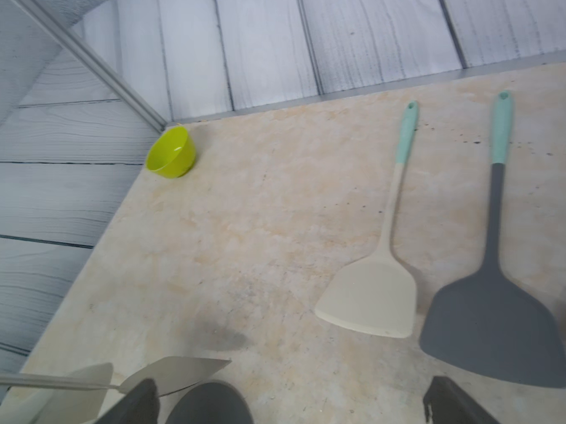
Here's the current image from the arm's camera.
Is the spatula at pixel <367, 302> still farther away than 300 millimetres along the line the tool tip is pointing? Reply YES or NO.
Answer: NO
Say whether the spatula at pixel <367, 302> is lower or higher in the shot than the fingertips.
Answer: higher
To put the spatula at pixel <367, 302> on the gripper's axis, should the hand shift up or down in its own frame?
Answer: down
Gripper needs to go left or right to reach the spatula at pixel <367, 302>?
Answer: right
